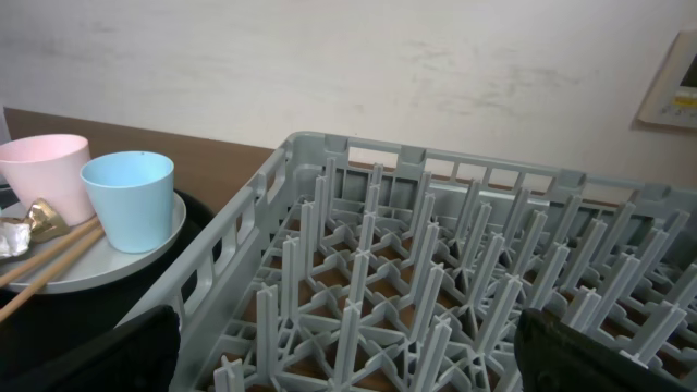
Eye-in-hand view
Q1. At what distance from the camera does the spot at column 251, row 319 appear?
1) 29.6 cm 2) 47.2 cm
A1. 1) 29.6 cm

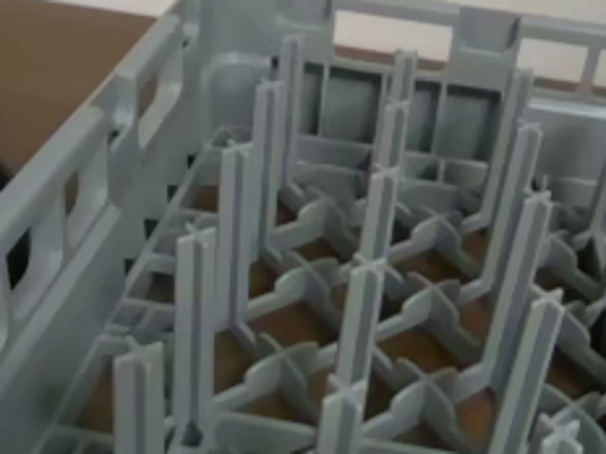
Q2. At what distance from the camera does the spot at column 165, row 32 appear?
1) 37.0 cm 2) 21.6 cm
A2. 1) 37.0 cm

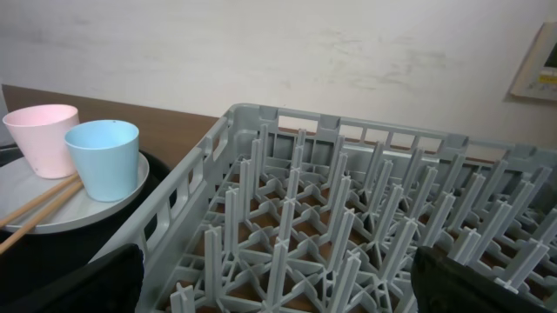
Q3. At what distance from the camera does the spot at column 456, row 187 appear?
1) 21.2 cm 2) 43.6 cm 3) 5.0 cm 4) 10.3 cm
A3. 2) 43.6 cm

